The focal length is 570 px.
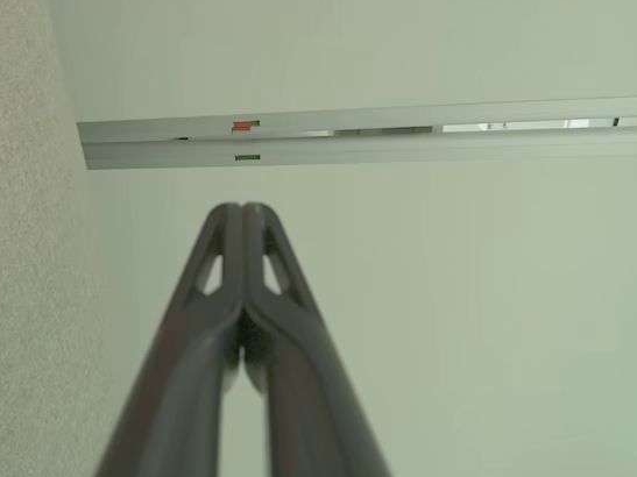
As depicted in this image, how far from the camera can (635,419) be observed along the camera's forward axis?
1.22 meters

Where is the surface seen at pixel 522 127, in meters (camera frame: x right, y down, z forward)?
(0.277, -0.156, 0.820)

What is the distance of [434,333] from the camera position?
102.4 cm

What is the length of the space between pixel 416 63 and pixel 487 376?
617 mm

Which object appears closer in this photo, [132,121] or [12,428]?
[12,428]

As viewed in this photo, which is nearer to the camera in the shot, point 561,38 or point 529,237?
point 561,38

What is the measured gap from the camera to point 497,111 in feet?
2.59

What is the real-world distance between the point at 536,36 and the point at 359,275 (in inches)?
16.52

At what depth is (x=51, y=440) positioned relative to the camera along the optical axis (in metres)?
0.34

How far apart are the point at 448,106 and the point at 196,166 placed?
350 mm

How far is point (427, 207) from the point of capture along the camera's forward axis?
0.88m

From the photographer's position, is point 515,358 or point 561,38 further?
point 515,358

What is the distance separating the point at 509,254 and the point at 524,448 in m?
0.50

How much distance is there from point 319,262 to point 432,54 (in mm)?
352

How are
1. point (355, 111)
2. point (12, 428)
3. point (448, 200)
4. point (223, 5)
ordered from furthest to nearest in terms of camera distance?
point (448, 200) > point (355, 111) > point (223, 5) > point (12, 428)

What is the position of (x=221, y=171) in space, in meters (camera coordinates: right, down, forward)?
(-0.134, -0.097, 0.798)

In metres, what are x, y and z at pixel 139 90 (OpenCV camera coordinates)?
(-0.231, -0.196, 0.711)

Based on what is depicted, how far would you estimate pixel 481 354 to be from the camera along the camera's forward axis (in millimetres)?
1067

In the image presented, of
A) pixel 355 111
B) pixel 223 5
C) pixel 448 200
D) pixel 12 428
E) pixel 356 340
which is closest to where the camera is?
pixel 12 428

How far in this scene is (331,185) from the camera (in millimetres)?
834

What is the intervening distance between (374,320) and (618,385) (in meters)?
0.50

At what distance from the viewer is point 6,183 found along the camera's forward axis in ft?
0.92

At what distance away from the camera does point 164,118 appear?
0.74m
